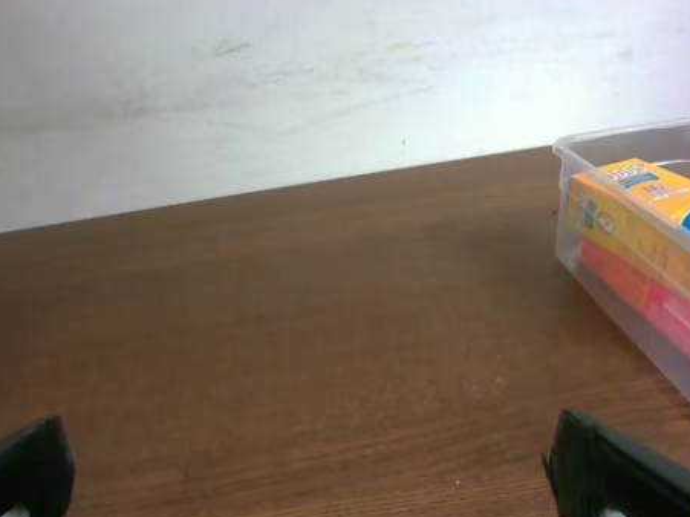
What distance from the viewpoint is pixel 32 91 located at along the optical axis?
0.523 meters

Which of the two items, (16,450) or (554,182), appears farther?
(554,182)

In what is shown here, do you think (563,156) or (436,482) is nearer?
(436,482)

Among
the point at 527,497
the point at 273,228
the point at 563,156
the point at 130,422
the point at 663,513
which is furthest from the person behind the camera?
the point at 273,228

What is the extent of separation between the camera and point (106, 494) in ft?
0.912

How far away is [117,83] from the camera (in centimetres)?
53.1

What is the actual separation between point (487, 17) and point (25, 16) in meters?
0.484

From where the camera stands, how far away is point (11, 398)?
0.352 meters

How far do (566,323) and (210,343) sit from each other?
266 millimetres

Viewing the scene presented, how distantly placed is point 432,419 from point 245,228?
316 millimetres

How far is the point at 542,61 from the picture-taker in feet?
1.904

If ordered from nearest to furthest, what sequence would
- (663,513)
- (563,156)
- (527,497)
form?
(663,513)
(527,497)
(563,156)

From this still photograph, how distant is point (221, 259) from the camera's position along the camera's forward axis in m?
0.493

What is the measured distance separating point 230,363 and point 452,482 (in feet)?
0.579

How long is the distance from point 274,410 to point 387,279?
0.527 feet

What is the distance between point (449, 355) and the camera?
1.139ft

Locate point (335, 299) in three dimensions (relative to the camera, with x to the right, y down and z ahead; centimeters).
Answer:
(-0.8, 3.4, 41.6)

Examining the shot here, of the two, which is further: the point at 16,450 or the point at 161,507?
the point at 161,507

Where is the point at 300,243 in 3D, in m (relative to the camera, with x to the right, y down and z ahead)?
(-0.045, -0.014, 0.499)

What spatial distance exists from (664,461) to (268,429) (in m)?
0.264

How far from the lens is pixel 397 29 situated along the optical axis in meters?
0.541

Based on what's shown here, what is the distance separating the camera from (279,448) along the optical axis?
29.5 cm

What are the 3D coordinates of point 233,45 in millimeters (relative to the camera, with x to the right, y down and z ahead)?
(-120, -229, 527)
